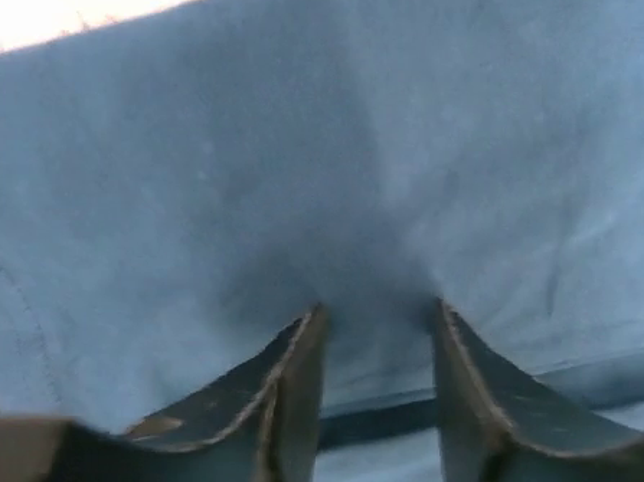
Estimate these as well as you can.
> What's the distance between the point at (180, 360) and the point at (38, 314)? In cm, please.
approx 4 cm
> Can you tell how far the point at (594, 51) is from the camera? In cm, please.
12 cm, roughly.
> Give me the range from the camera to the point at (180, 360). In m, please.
Depth: 0.15 m.
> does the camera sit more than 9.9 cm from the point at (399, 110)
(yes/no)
yes
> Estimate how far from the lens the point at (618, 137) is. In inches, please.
I'd say 5 in.
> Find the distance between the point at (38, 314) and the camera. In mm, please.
It's about 152 mm away.
